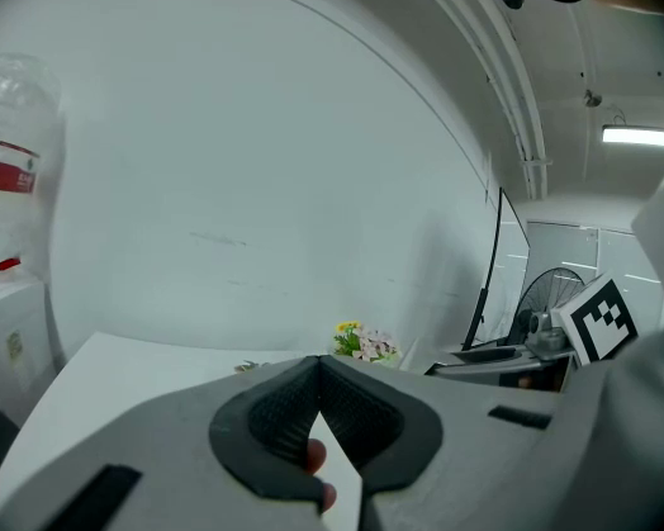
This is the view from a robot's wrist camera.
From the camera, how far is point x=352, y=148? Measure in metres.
The camera is 0.677 metres from point x=352, y=148.
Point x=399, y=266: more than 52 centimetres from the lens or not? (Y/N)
Y
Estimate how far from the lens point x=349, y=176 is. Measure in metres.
Point x=349, y=176 sits about 0.685 metres away.
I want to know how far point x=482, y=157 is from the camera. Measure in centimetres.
Close to 152.2 centimetres.
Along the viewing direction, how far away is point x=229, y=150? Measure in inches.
That's 17.8 inches.
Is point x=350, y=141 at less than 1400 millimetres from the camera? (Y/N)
Y
